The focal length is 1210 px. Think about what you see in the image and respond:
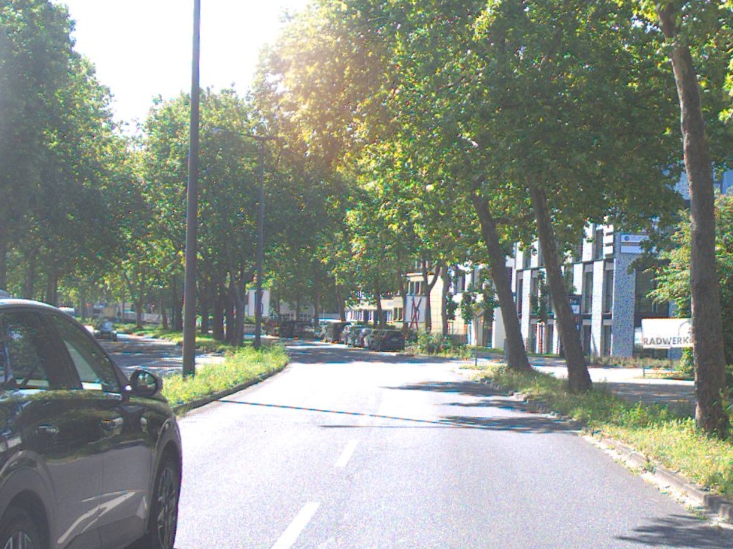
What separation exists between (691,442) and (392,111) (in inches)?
680

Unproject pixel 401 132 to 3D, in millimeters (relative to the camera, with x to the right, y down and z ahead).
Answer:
(868, -3379, 30562)

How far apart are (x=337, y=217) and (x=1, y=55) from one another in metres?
32.3

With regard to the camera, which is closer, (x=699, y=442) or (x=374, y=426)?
(x=699, y=442)

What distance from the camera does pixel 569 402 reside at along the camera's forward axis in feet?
84.8

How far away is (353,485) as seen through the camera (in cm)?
1233

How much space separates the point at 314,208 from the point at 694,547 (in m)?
63.1

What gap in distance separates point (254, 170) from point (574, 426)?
199ft

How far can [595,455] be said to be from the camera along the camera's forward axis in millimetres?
15862

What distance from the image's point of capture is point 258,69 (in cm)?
4155

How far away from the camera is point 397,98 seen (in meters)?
32.9

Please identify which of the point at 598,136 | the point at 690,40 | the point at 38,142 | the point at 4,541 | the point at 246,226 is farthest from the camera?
the point at 246,226

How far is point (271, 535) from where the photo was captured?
9.45 metres

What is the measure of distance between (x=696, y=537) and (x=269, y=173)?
64024 mm

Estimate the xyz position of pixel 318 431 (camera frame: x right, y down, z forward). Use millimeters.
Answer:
(-736, 2312, 18847)

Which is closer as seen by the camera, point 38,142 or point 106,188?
point 38,142

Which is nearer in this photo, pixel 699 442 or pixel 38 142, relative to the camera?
pixel 699 442

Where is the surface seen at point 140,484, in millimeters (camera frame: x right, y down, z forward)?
(-1320, 1183, 7302)

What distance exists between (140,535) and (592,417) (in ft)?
46.3

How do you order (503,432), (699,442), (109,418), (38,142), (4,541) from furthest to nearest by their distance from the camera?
(38,142)
(503,432)
(699,442)
(109,418)
(4,541)

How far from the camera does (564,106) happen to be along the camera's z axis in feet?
94.2

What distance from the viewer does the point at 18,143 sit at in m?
48.1

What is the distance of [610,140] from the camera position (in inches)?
1005
